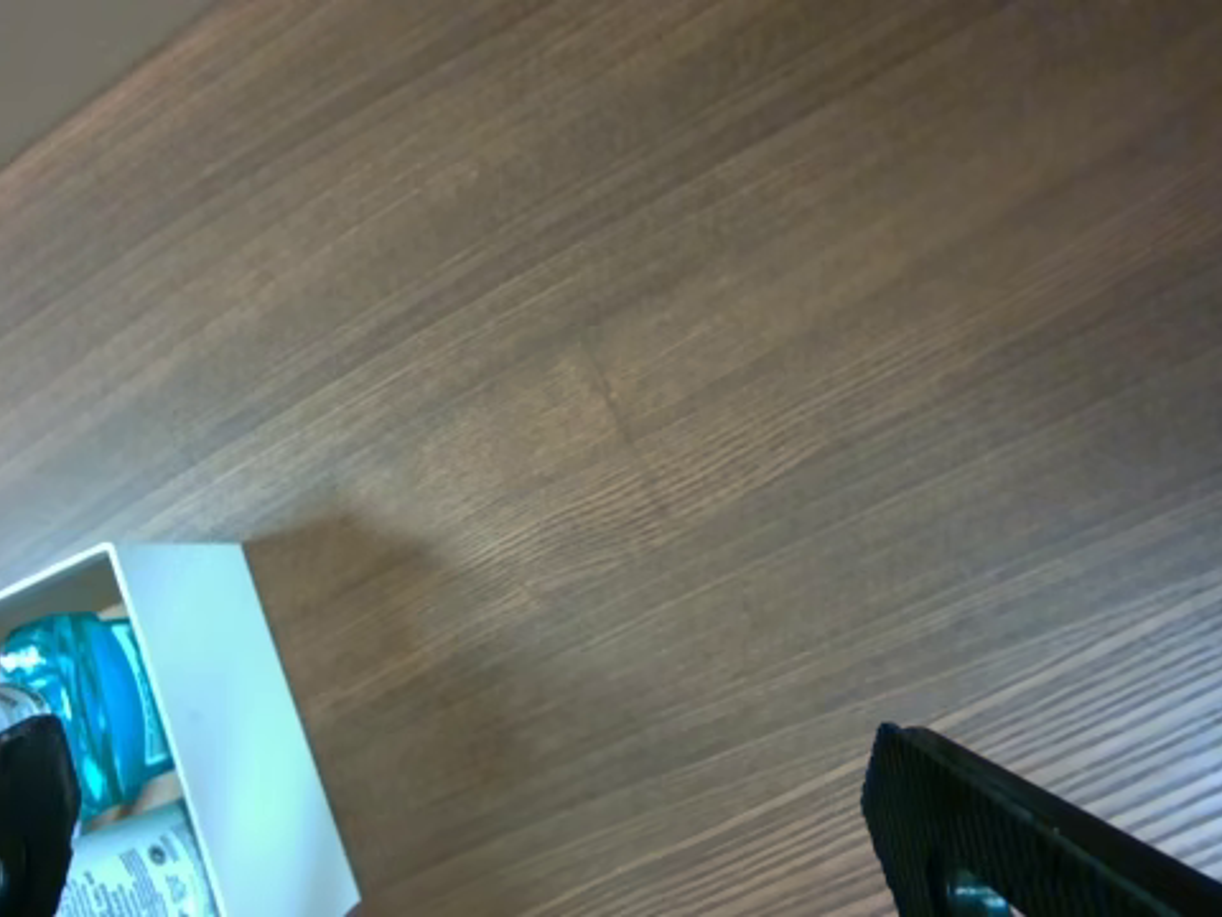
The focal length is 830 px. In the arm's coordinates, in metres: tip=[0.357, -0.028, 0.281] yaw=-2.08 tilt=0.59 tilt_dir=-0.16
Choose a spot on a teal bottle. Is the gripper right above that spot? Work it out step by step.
Teal bottle: pixel (67, 658)
Spot straight below the gripper: (637, 611)
Offset right in the image: about -0.200 m
Offset up in the image: about -0.015 m
Image right, in the arm's axes = (cos(yaw), sin(yaw)) = (cos(-2.08), sin(-2.08)) = (-0.487, -0.873)
Image up, in the arm's axes = (-sin(yaw), cos(yaw)) = (0.873, -0.487)
Move = offset right * image right + offset up * image up = -0.200 * (-0.487, -0.873) + (-0.015) * (0.873, -0.487) = (0.084, 0.182) m
Target = tip + move = (0.357, -0.028) + (0.084, 0.182) = (0.441, 0.154) m
Length of the move = sqrt(0.084^2 + 0.182^2) = 0.200 m
Lined up (within 0.02 m)? 0.200 >= 0.02, so no
